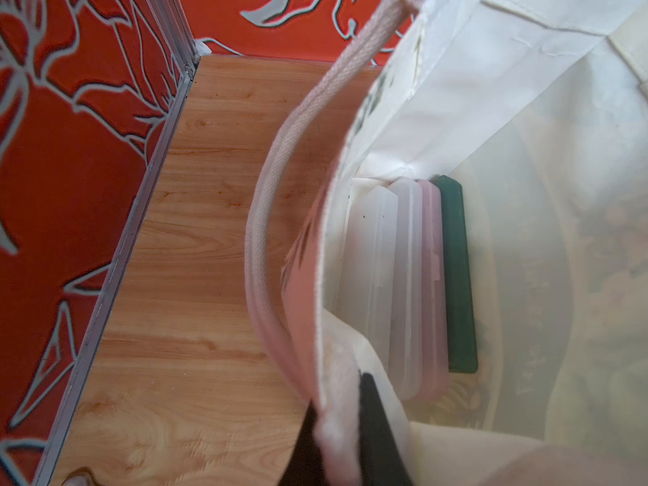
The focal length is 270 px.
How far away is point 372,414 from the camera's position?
73 mm

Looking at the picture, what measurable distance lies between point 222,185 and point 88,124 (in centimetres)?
15.3

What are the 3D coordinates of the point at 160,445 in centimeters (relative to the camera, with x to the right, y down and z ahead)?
(-15.1, 17.5, 26.7)

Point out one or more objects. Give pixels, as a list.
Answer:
- handle (271, 189)

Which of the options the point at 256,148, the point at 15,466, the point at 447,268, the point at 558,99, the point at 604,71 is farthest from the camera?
the point at 256,148

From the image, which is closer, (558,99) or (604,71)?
(604,71)

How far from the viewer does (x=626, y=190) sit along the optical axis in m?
0.152

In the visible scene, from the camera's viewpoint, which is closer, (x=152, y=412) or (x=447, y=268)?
(x=447, y=268)

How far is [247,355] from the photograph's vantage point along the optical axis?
0.970 feet

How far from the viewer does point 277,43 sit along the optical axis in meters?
0.487

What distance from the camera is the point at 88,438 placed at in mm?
271

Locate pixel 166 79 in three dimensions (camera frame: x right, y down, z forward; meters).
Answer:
(-0.258, -0.253, 0.458)

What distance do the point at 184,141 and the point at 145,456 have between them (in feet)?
1.175

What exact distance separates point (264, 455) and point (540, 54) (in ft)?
1.191

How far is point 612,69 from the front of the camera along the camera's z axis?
0.141m

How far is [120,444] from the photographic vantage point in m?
0.269

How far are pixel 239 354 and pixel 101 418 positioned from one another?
0.436 ft

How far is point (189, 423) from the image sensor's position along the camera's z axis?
27.4 centimetres
